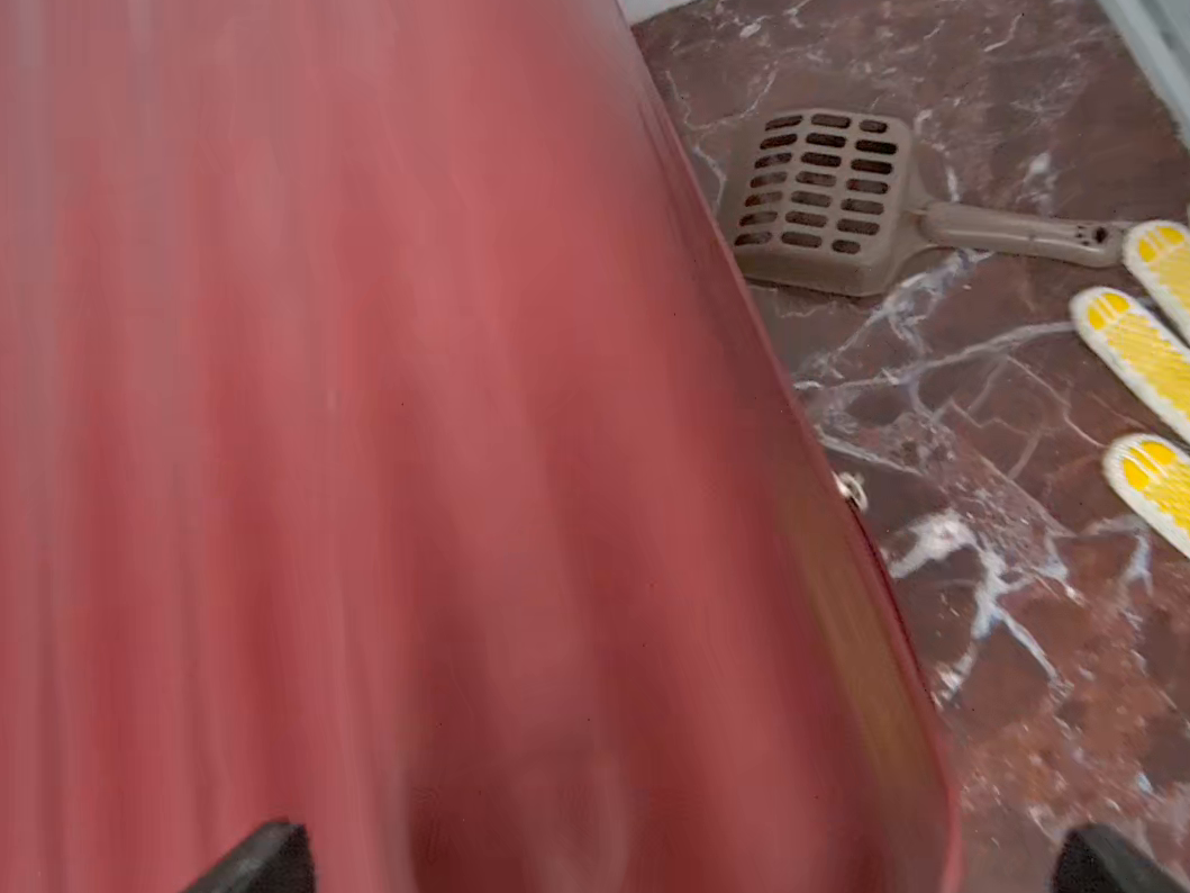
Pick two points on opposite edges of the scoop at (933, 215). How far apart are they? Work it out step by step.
Real size ≈ 19.1 cm
Opposite edges: (730, 184), (1120, 245)
Size in the image = √((1120 - 730)² + (245 - 184)²) = 395 px
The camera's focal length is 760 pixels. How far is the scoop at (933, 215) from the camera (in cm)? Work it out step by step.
Depth = focal length · real size / size in the image = 760 · 19.1 / 395 = 36.7 cm
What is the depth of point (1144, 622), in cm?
31.3
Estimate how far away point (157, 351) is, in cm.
14.6
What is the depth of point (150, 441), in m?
0.14
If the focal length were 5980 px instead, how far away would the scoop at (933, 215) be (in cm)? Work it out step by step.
Depth = focal length · real size / size in the image = 5980 · 19.1 / 395 = 289.2 cm
